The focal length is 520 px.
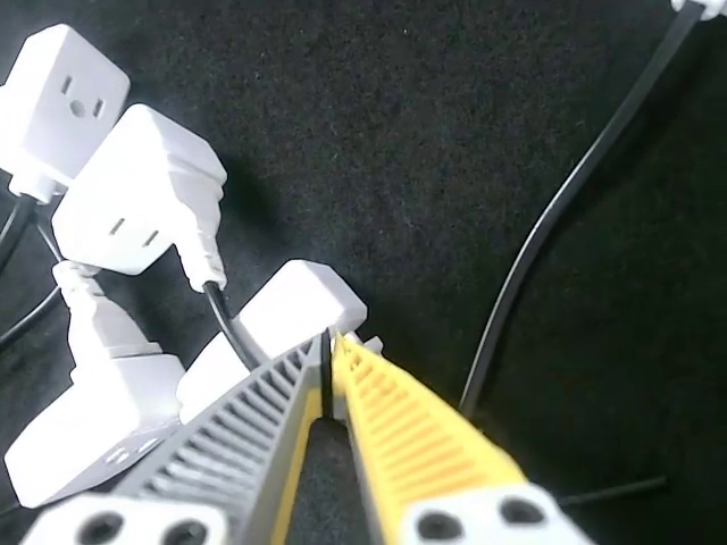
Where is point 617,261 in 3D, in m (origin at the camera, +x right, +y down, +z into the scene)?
(0.070, -0.001, 0.136)

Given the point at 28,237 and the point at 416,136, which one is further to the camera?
the point at 28,237

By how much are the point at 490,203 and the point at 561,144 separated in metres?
0.025

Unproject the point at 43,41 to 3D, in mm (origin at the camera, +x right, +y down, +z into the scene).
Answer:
(-97, -71, 163)

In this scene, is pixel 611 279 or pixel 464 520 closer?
pixel 464 520

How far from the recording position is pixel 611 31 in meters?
0.147

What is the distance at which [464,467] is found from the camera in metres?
0.087

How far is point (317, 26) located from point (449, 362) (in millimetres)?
116

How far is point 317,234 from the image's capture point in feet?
0.520

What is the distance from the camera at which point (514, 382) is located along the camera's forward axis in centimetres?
13.7

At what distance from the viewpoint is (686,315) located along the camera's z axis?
0.129m

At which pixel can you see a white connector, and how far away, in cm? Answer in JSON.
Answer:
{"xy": [297, 310], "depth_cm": 13.1}

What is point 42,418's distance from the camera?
13.8cm

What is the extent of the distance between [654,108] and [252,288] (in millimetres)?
125

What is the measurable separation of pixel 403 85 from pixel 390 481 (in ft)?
0.387

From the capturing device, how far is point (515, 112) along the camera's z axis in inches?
5.88

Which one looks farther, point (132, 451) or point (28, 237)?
point (28, 237)

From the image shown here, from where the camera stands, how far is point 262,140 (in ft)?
0.554
